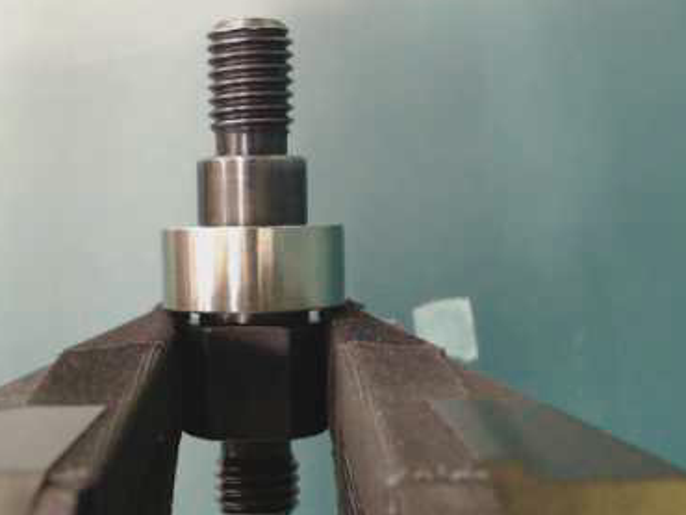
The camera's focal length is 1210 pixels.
From the camera's point of view, is point (30, 175) more than 60 cm away? Yes or no?
=> no
For my depth test, please say which of point (395, 34) and point (286, 399) is the farther object.
=> point (395, 34)
How far away from the viewer does point (462, 239) sit in centimetres? Roughly is fine. Leave out the unit.
=> 24
